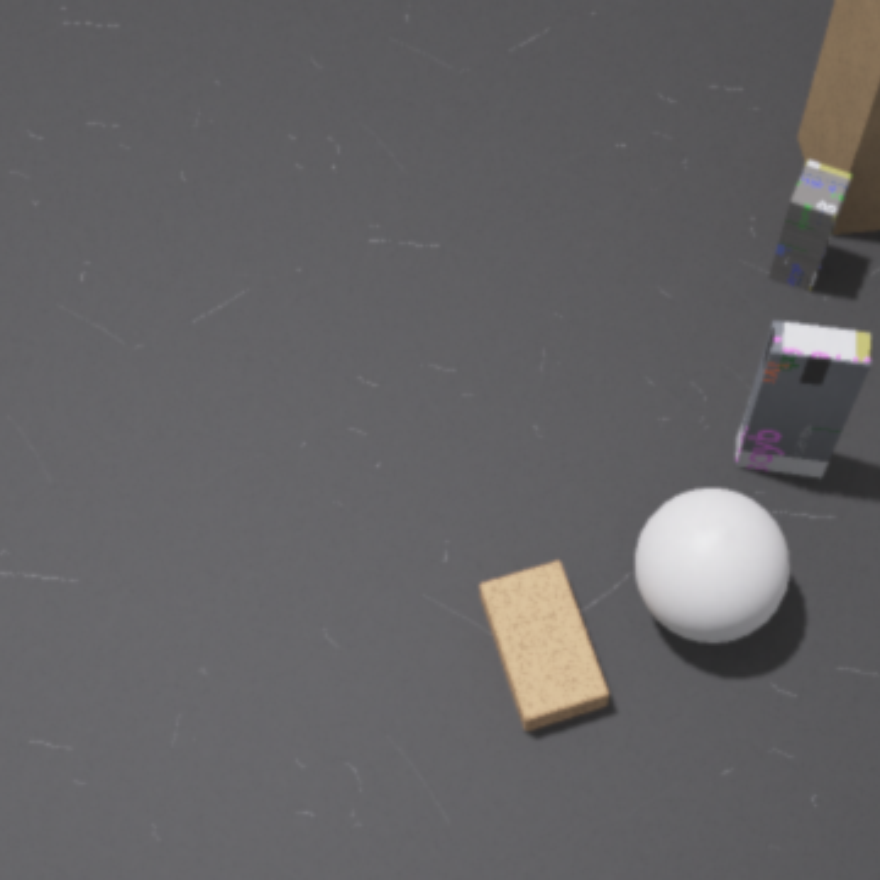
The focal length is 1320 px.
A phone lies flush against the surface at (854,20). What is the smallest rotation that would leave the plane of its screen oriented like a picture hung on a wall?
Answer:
About 0 degrees.
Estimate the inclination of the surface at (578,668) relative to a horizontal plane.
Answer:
About 0 degrees.
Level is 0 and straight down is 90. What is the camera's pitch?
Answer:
About 60 degrees.
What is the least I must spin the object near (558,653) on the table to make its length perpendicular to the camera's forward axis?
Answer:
About 74 degrees.
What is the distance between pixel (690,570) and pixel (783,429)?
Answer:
About 0.081 m.
